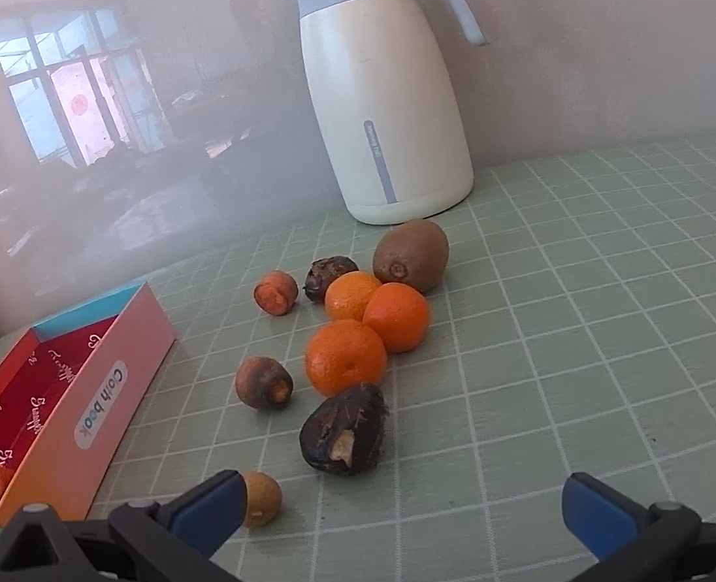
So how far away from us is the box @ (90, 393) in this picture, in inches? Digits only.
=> 10.4
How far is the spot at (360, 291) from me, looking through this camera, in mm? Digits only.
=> 283
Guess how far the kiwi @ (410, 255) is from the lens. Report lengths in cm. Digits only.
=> 29.1
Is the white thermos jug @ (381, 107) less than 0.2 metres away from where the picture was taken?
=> No
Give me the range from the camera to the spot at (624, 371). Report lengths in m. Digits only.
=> 0.200
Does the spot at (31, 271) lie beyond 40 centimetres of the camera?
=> Yes
